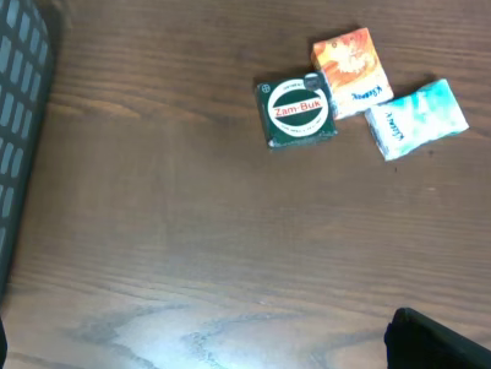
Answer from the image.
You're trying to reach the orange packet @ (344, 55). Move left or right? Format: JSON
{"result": "right"}

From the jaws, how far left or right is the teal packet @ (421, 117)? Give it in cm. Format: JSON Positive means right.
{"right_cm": 20.6}

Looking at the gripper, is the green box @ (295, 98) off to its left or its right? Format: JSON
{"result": "right"}

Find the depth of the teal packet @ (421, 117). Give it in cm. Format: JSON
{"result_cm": 35.4}

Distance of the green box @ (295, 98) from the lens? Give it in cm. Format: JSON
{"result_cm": 37.3}

